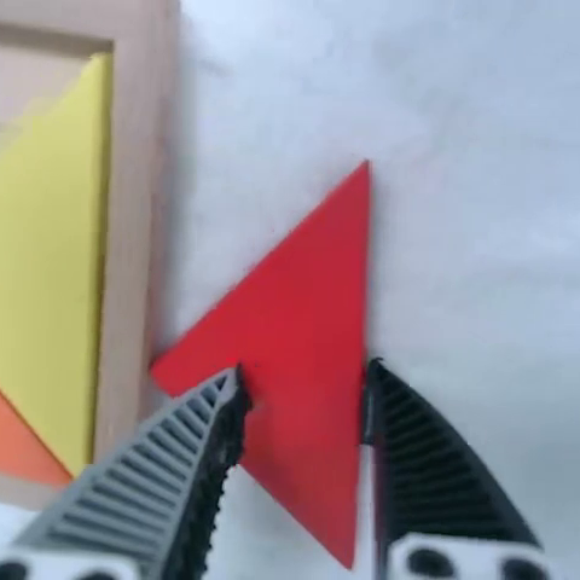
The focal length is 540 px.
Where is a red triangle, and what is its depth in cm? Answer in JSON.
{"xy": [291, 319], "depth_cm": 12.0}
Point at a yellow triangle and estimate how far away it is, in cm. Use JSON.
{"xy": [4, 262], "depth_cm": 12.7}
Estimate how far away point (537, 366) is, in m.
0.119
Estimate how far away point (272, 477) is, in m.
0.132
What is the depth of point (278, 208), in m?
0.117
